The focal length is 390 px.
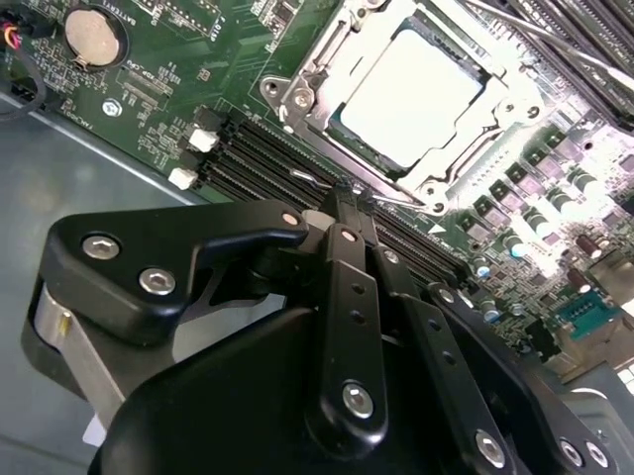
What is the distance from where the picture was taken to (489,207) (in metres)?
0.182

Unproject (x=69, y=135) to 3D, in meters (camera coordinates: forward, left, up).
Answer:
(0.169, 0.106, 0.044)

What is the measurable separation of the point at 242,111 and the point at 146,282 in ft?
0.376

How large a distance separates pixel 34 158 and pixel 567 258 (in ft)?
0.840

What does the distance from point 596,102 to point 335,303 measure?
14.8 cm

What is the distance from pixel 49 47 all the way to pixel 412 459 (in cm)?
19.0

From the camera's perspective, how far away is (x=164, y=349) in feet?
0.236

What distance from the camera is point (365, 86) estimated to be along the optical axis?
0.501ft

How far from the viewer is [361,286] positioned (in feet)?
0.308

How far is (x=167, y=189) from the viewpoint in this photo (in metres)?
0.181

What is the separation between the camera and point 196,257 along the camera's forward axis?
3.26 inches

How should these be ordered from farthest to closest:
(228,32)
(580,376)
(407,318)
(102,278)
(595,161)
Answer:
(580,376) > (595,161) > (228,32) > (407,318) > (102,278)

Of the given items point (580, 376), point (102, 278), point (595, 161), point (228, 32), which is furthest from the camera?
point (580, 376)

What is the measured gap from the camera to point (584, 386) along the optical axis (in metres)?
0.201

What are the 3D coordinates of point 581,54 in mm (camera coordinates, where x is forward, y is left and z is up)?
(149, -102, 69)

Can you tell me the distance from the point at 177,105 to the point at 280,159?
49mm

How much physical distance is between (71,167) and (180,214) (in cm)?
10.9

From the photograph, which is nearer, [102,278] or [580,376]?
[102,278]

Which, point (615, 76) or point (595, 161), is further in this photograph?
point (595, 161)

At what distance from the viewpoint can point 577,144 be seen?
164mm

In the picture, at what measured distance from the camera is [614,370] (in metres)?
0.194

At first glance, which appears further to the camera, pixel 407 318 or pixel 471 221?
pixel 471 221

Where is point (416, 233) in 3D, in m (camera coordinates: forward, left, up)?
(0.194, -0.050, 0.001)
